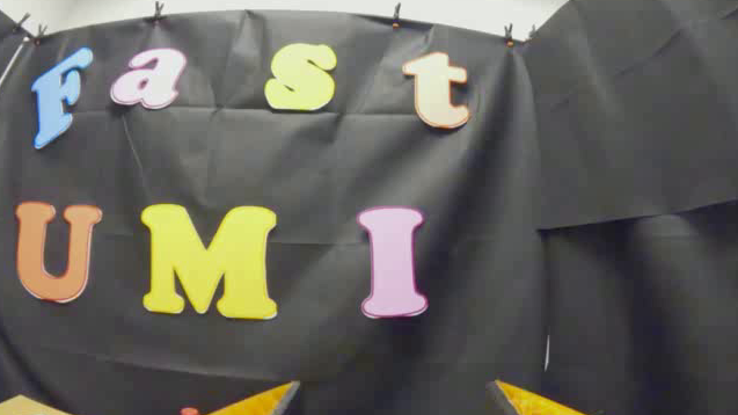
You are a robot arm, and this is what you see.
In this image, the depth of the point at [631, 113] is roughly sixty centimetres.
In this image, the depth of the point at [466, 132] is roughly ninety-nine centimetres.
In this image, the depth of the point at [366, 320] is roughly eighty-eight centimetres.
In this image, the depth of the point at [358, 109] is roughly one hundred centimetres.
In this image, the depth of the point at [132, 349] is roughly seventy-seven centimetres.
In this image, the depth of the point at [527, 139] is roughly ninety-seven centimetres.
